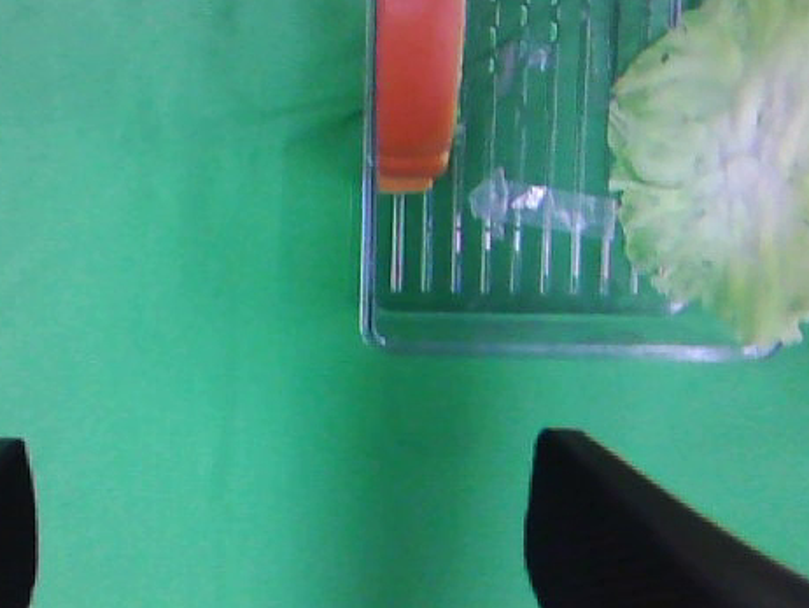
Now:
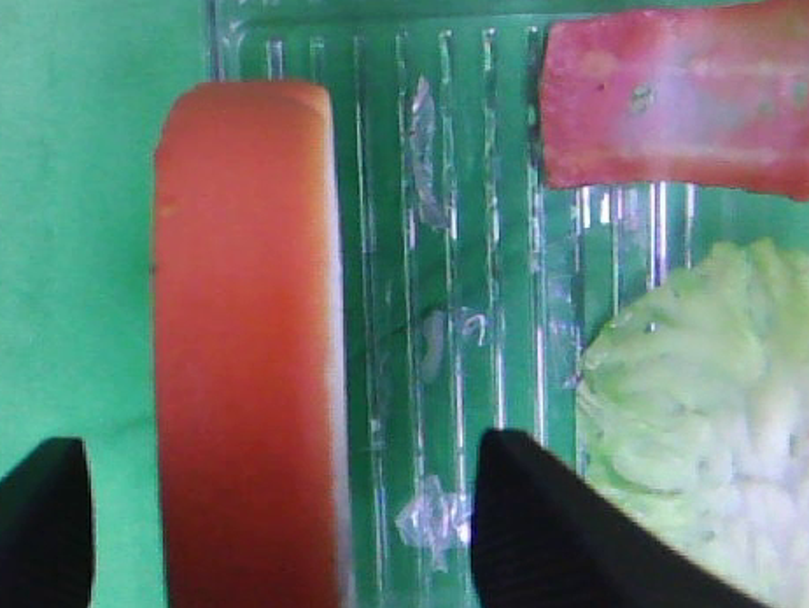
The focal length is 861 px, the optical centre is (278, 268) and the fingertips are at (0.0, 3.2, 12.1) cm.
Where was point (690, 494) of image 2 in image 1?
[689, 185]
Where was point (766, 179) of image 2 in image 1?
out of view
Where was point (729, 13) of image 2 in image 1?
out of view
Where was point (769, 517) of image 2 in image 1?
[742, 180]
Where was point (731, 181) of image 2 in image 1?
out of view
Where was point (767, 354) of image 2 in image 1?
[745, 59]
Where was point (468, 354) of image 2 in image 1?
[532, 78]
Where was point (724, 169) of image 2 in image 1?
out of view
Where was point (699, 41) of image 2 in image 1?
out of view
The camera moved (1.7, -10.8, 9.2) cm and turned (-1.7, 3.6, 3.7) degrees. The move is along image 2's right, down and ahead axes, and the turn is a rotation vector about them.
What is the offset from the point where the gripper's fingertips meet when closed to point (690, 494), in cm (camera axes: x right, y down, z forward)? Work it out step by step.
Same point in image 1: (689, 185)
Lens distortion: small
Without the rotation = (689, 185) rotated by (1.7, -3.6, -3.7) degrees = (619, 138)
Parallax in y = 138 - 494 = -356 px
Pixels from centre = 138 - 268 = -130 px
Depth = (focal length · move down - pixels from centre · move ahead) / parallax = (861 · (-10.8) - (-130) · 9.2) / (-356) = (-9298.8 - (-1196)) / (-356) = -8102.8 / (-356) = 22.8 cm
Right of the camera = (x - centre x) · depth / focal length = (690 - 278) · 22.8 / 861 = 10.9 cm
Down from the camera = (y - centre y) · depth / focal length = (494 - 268) · 22.8 / 861 = 6.0 cm
Offset = (right, down, depth) - fingertips = (10.9, 6.0, 22.8) - (0.0, 3.2, 12.1) = (10.9, 2.8, 10.7) cm
Would closing now pinch that exact spot? no
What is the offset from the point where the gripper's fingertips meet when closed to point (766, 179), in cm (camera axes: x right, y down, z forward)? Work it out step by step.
Same point in image 1: out of view, so can't triangulate
Depth by eye ≈ 20.3 cm
Right of the camera ≈ 11.3 cm
Down from the camera ≈ -2.1 cm
Offset = (right, down, depth) - fingertips = (11.3, -2.1, 20.3) - (0.0, 3.2, 12.1) = (11.3, -5.3, 8.2) cm
Would closing now pinch that exact spot? no
